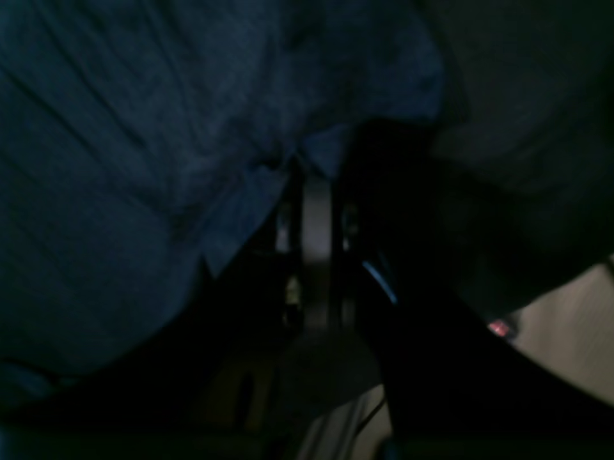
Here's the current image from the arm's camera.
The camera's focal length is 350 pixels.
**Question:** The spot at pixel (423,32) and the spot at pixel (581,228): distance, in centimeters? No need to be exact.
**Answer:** I'd say 9 cm.

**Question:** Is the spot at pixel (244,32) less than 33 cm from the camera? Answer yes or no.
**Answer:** yes

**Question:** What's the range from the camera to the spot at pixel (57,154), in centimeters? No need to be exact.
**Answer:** That's 22 cm.

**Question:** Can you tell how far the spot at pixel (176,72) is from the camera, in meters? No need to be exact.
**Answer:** Looks like 0.16 m.

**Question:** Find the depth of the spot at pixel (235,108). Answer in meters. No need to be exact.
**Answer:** I'd estimate 0.15 m.

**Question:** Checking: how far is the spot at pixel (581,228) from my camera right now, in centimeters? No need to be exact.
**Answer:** It's roughly 12 cm from the lens.

